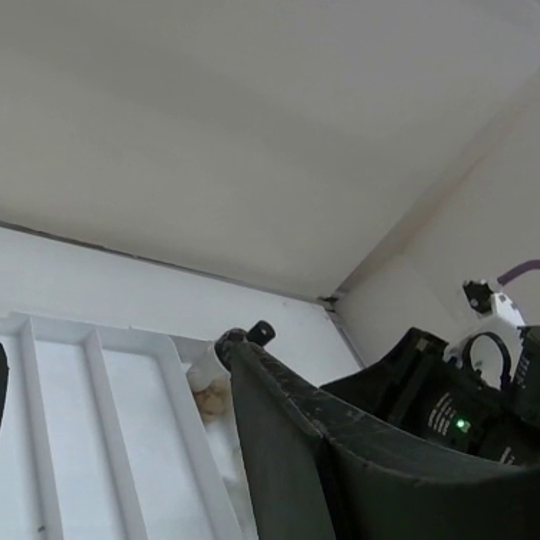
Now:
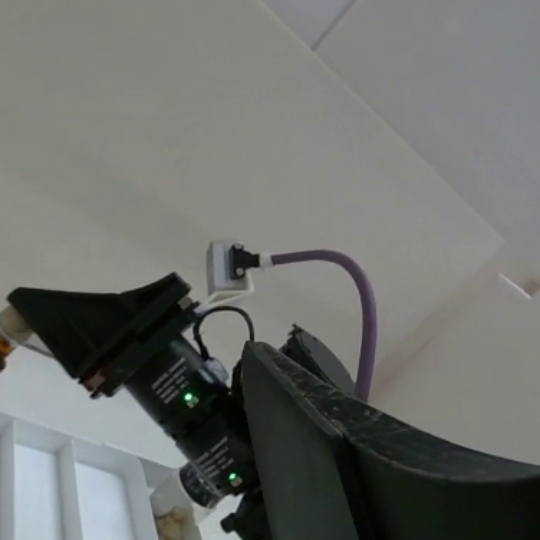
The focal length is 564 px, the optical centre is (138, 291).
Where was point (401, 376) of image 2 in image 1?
[443, 209]
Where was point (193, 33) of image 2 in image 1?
out of view
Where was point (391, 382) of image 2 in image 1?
[432, 217]
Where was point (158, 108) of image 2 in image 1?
out of view
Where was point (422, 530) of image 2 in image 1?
on the gripper
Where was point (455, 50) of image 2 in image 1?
out of view
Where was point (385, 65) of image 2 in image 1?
out of view
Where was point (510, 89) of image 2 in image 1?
out of view
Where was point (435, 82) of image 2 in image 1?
out of view
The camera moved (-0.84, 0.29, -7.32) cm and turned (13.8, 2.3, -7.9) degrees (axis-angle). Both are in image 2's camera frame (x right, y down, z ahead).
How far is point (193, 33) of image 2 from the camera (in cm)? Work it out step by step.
In image 1: out of view, so can't triangulate
Estimated depth ≈ 66.3 cm
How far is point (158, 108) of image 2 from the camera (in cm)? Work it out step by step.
In image 1: out of view, so can't triangulate
Estimated depth ≈ 70.5 cm
